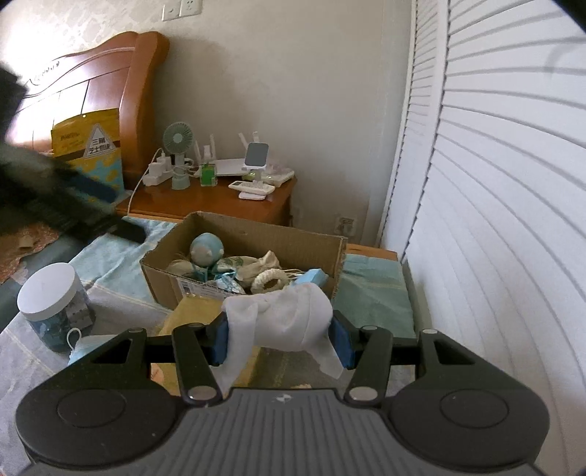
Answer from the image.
### At what distance from the camera does the white cloth near (282, 322) appear? Round it.
Depth: 12 centimeters.

### At what distance from the camera does the open cardboard box near (256, 234) appear? Round it.
Depth: 38 centimeters.

### At what distance from the camera does the white-lidded jar near (55, 304) appear? Round it.
Depth: 22 centimeters.

### At what distance from the camera does the wooden nightstand near (219, 197) appear? Round it.
Depth: 75 centimeters.

### At what distance from the camera does the spot at (272, 219) appear? Round it.
Depth: 70 centimeters.

### At what distance from the camera does the spot at (189, 337) appear? Round it.
Depth: 9 centimeters.

### Does the spot at (267, 180) lie beyond 200 centimeters of the camera? Write 1 for yes and 0 for no.
0

